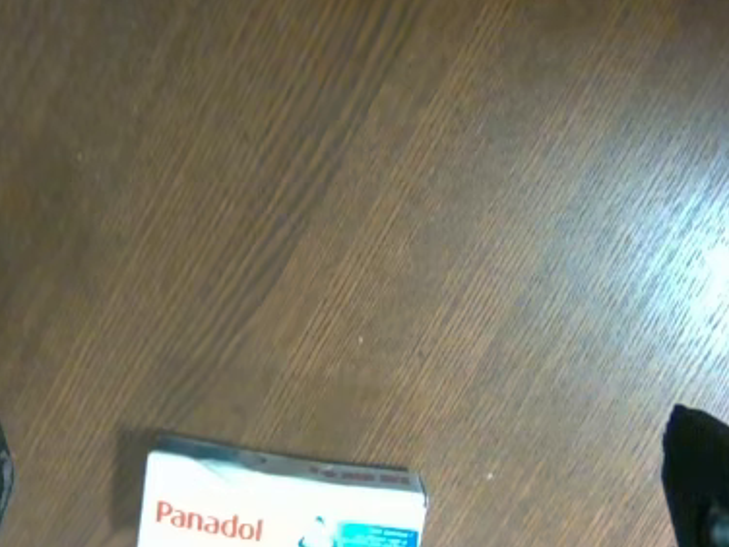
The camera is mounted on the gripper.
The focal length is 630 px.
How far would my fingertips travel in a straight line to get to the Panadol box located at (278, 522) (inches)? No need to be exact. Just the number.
8
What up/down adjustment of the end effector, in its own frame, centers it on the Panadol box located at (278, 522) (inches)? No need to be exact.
6 down
